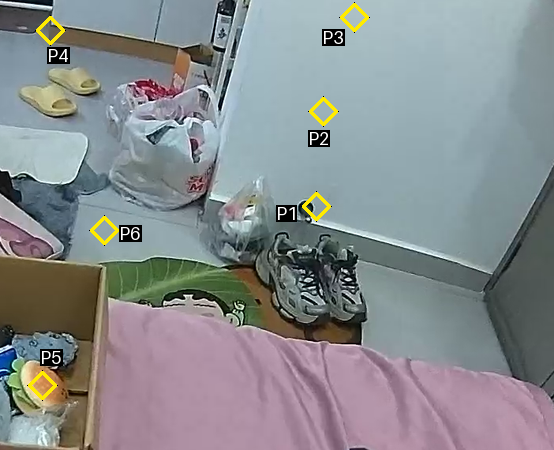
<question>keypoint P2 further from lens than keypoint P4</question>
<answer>no</answer>
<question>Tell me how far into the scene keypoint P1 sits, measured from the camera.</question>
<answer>1.61 metres</answer>
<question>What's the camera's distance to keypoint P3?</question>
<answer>1.35 metres</answer>
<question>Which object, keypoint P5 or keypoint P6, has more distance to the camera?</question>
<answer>keypoint P6</answer>
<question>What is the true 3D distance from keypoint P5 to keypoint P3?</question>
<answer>1.19 metres</answer>
